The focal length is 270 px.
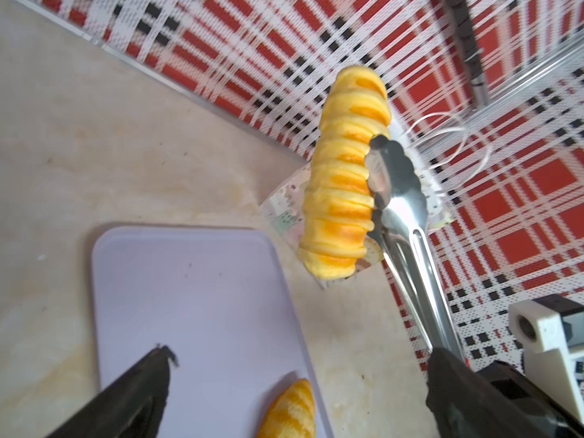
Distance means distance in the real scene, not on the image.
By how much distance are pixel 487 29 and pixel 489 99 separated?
22.0cm

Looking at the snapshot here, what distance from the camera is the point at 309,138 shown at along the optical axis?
77.2cm

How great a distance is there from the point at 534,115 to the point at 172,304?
3.098 feet

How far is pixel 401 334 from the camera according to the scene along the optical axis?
2.381ft

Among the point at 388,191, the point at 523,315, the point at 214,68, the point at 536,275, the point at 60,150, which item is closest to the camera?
the point at 388,191

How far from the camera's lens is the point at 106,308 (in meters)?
0.270

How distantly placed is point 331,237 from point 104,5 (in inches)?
20.00

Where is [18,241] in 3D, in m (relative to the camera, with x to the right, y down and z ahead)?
(-0.242, 0.018, 0.246)

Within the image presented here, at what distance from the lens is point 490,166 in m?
0.747

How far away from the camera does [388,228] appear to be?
0.203 metres

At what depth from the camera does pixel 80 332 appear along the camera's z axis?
250 mm

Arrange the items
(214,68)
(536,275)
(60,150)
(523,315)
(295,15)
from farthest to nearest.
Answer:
(536,275)
(214,68)
(295,15)
(60,150)
(523,315)

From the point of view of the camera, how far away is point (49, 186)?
281mm

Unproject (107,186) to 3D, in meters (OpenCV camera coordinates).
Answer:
(-0.218, -0.036, 0.324)

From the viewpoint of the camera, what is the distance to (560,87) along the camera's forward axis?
2.204 feet

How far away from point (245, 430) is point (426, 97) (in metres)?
0.790

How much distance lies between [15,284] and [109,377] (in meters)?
0.107

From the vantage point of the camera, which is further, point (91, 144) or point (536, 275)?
point (536, 275)

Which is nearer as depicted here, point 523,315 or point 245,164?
point 523,315

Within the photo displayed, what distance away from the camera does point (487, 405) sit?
2.68 inches

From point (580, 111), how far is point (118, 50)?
1012 mm

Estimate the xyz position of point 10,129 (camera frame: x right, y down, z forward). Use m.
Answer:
(-0.285, -0.085, 0.278)

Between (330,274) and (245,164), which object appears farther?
(245,164)
